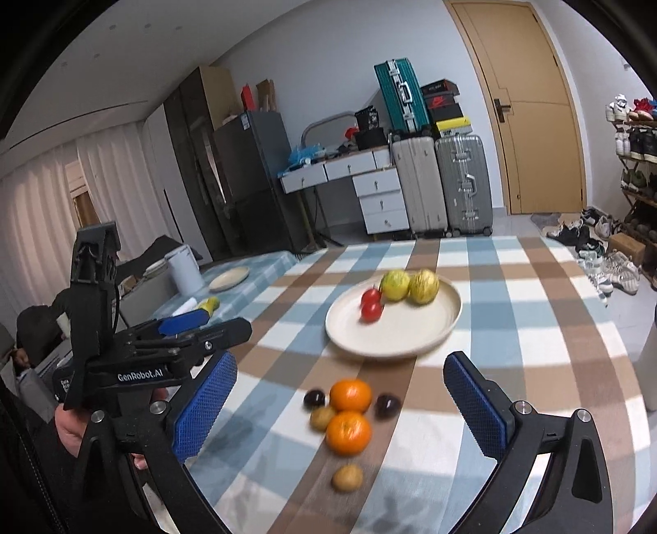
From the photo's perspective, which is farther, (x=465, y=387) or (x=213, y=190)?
(x=213, y=190)

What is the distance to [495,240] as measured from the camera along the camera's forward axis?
55.3cm

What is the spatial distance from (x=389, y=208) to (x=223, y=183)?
77.56 inches

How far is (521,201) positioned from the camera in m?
2.045

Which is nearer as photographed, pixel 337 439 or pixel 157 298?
pixel 337 439

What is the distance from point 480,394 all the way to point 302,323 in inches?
16.69

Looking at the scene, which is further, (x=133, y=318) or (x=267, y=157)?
(x=267, y=157)

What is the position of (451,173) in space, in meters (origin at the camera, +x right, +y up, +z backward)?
(0.869, 0.859, -1.693)

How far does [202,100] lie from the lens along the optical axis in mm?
2072

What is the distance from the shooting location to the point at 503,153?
187.5 centimetres

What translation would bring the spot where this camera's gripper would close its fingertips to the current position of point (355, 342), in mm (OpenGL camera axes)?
(23, -53, -247)

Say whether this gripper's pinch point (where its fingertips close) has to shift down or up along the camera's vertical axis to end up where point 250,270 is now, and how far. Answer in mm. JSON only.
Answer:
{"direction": "up", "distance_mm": 107}

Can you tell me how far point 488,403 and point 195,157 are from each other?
3538 mm

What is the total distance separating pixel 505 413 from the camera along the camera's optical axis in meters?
0.062

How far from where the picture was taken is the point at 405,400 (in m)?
0.266

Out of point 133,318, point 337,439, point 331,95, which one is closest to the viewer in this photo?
point 337,439

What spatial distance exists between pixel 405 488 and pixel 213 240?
357.2 cm

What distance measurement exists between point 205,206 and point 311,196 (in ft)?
4.795

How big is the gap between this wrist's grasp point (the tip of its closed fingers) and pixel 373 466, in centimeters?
16.4

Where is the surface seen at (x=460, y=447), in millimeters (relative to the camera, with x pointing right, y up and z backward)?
(119, -162, -190)

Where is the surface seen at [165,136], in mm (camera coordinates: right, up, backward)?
(-2512, 2128, -2508)

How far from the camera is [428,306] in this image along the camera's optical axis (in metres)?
0.409

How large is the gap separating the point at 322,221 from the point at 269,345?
8.440ft

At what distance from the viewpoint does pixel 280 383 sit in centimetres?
34.3

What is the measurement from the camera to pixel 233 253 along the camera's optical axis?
3121 mm

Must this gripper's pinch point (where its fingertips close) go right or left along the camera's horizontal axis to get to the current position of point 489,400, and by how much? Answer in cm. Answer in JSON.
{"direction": "right", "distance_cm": 5.2}

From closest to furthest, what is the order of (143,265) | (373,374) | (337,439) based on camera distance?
(337,439) → (373,374) → (143,265)
